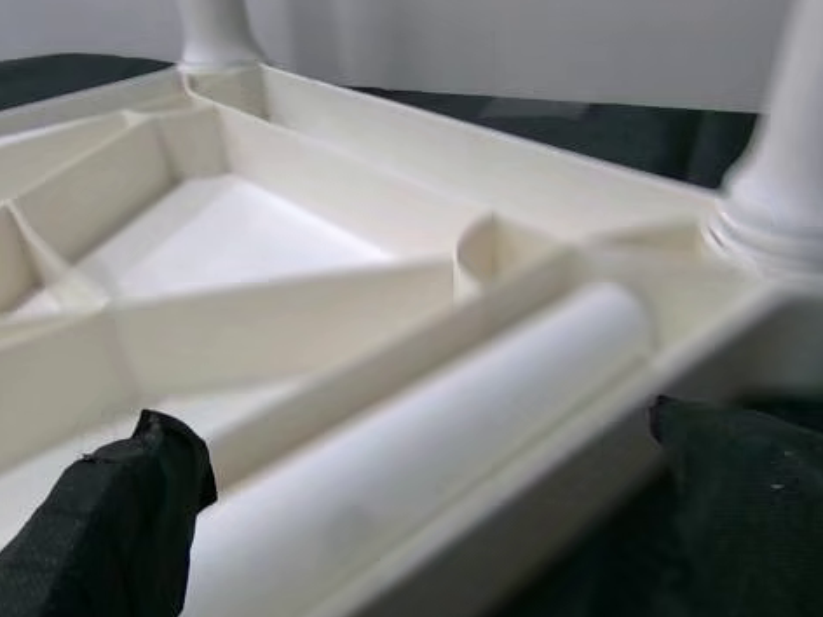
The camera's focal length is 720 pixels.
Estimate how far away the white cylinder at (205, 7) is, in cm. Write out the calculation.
Real size: about 3.5 cm
Endpoints: (179, 10), (245, 3)
Size in pixels = sqrt((245 - 179)^2 + (10 - 3)^2) = 66 px
Distance from the camera = focal length * real size / size in pixels = 720 * 3.5 / 66 = 38.2 cm
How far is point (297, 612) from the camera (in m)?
0.118
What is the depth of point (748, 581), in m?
0.078
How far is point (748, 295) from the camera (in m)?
0.183
